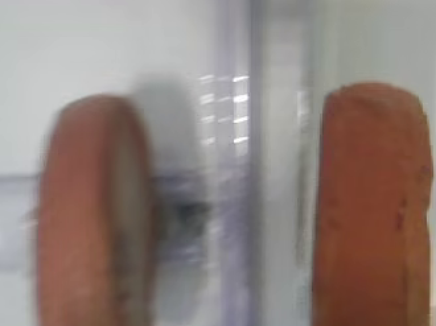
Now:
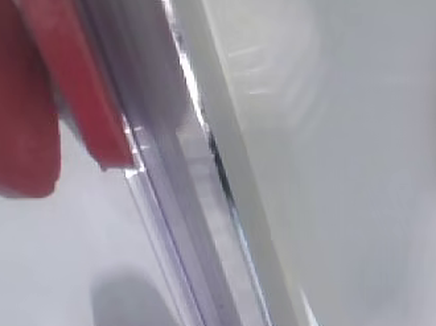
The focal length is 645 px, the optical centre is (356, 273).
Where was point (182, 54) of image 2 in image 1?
out of view
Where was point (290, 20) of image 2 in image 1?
out of view
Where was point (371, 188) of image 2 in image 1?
[417, 64]
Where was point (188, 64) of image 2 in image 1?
out of view
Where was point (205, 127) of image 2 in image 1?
out of view
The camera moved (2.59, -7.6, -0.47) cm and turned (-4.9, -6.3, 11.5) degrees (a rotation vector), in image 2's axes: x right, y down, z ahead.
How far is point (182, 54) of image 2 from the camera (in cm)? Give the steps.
In image 1: out of view, so can't triangulate
Depth ≈ 21.7 cm
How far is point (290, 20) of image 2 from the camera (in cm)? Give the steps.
In image 1: out of view, so can't triangulate
Depth ≈ 22.2 cm
